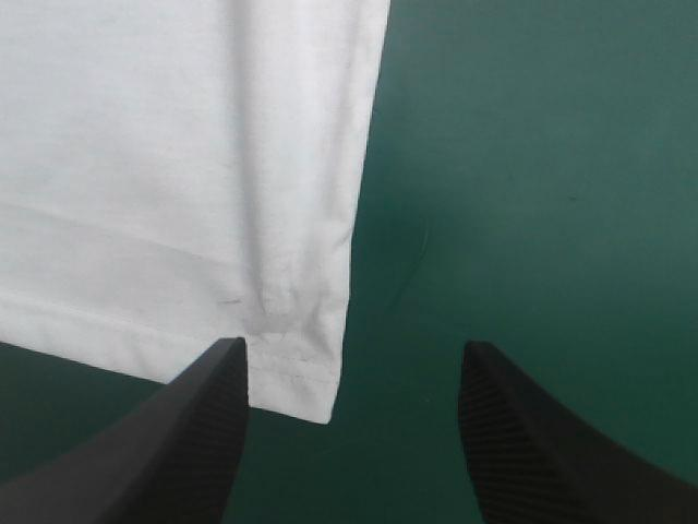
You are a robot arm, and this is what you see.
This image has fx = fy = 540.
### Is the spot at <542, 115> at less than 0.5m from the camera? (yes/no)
yes

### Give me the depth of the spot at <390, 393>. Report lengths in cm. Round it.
approximately 22cm

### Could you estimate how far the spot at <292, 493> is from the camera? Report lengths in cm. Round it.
approximately 23cm

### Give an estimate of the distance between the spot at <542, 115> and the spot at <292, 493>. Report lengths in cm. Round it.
approximately 18cm

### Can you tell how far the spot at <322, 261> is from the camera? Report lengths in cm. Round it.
approximately 21cm

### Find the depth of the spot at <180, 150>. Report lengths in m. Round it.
approximately 0.20m

